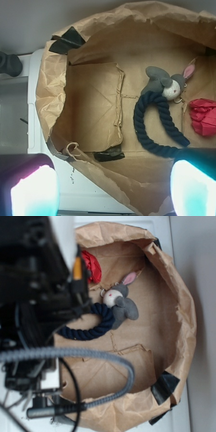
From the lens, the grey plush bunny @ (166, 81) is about 8.8 inches away.
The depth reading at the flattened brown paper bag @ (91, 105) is 10.9 inches.
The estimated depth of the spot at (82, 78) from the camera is 11.2 inches.
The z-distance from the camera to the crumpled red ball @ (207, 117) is 8.3 inches.
